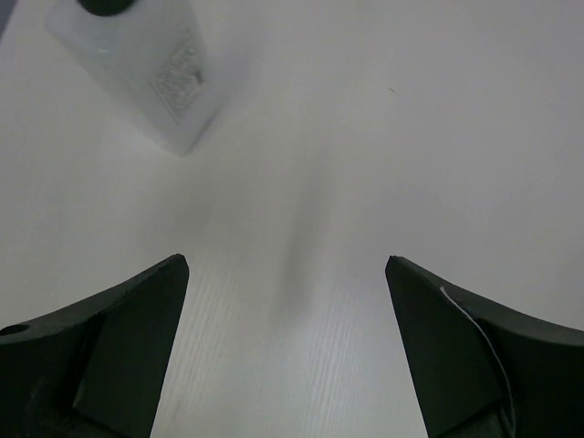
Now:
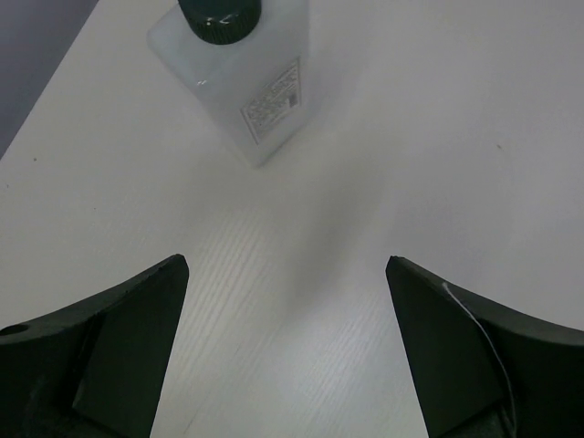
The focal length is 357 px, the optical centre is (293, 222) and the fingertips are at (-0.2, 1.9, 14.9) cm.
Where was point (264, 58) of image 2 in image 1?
[154, 27]
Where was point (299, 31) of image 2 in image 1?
[180, 2]
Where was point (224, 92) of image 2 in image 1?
[125, 60]
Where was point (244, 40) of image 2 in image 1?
[129, 10]
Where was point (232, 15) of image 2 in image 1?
out of view
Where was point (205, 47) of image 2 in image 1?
[97, 21]
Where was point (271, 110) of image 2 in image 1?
[180, 87]
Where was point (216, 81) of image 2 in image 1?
[116, 50]
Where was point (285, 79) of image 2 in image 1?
[183, 53]
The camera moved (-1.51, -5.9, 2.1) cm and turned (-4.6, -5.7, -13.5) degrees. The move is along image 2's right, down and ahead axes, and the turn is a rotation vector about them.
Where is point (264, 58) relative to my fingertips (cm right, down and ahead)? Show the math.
Match in image 1: (154, 27)
Lens distortion: small
Corrected for the turn = (154, 27) rotated by (4.6, 5.7, 13.5) degrees = (240, -30)
Shift in y = -30 - 58 = -88 px
Pixels from centre = -30 - 222 = -252 px
Depth = (focal length * move down - pixels from centre * move ahead) / shift = (357 * (-5.9) - (-252) * 2.1) / (-88) = (-2106.3 - (-529.2)) / (-88) = -1577.1 / (-88) = 17.9 cm
Right of the camera = (x - centre x) * depth / focal length = (264 - 293) * 17.9 / 357 = -1.5 cm
Down from the camera = (y - centre y) * depth / focal length = (58 - 222) * 17.9 / 357 = -8.2 cm
Offset = (right, down, depth) - fingertips = (-1.5, -8.2, 17.9) - (-0.2, 1.9, 14.9) = (-1.3, -10.1, 3.0) cm
Would the fingertips close on that exact spot? no
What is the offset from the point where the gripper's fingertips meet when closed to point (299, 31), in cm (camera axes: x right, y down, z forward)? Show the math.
Match in image 1: (180, 2)
Lens distortion: small
Corrected for the turn = (180, 2) rotated by (4.6, 5.7, 13.5) degrees = (272, -52)
Shift in y = -52 - 31 = -83 px
Pixels from centre = -52 - 222 = -274 px
Depth = (focal length * move down - pixels from centre * move ahead) / shift = (357 * (-5.9) - (-274) * 2.1) / (-83) = (-2106.3 - (-575.4)) / (-83) = -1530.9 / (-83) = 18.4 cm
Right of the camera = (x - centre x) * depth / focal length = (299 - 293) * 18.4 / 357 = 0.3 cm
Down from the camera = (y - centre y) * depth / focal length = (31 - 222) * 18.4 / 357 = -9.8 cm
Offset = (right, down, depth) - fingertips = (0.3, -9.8, 18.4) - (-0.2, 1.9, 14.9) = (0.5, -11.7, 3.5) cm
Would the fingertips close on that exact spot? no
